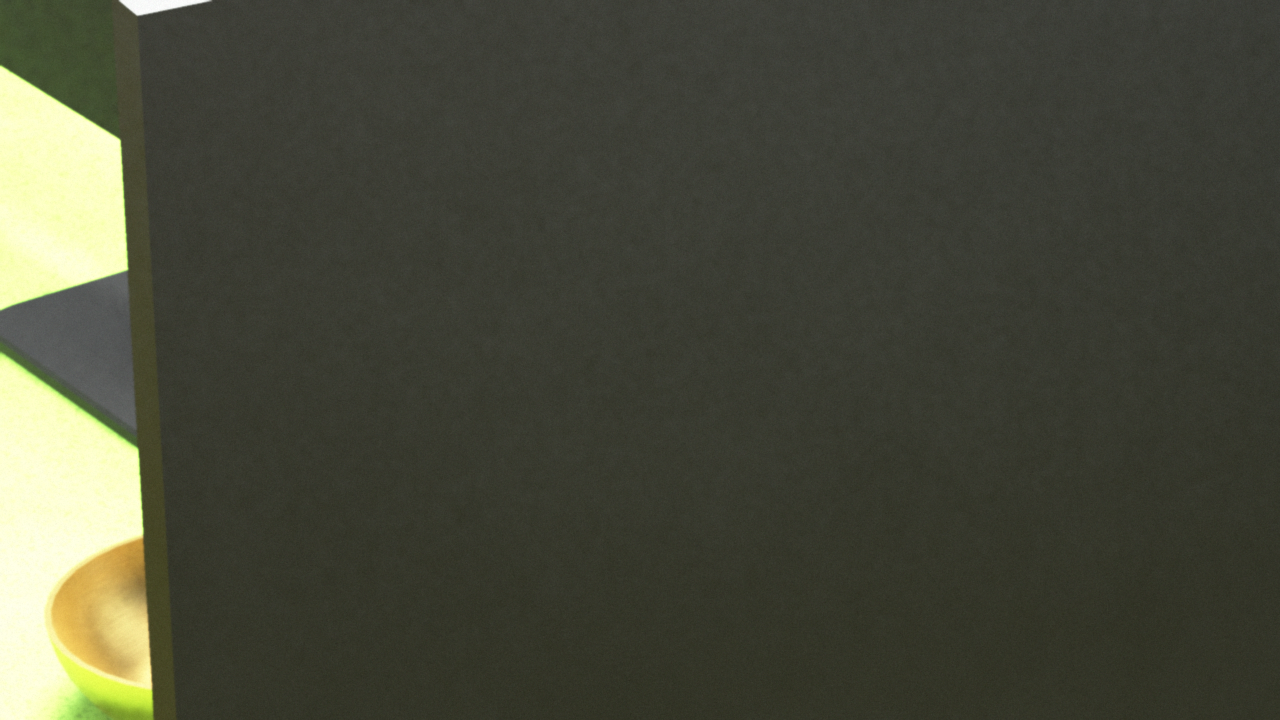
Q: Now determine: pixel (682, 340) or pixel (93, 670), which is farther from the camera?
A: Pixel (93, 670)
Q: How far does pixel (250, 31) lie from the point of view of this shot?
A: Around 4.8 feet
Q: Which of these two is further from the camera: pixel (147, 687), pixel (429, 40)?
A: Pixel (147, 687)
